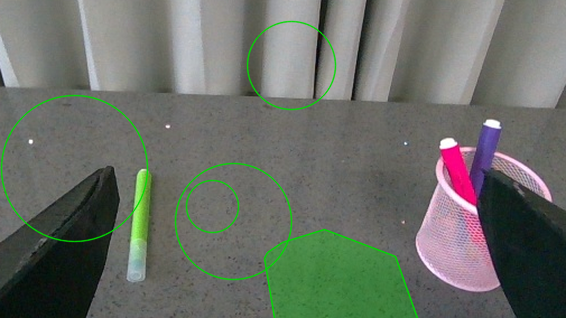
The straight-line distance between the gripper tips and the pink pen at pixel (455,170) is 30.9 cm.
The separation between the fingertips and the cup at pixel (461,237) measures 33.4 cm.
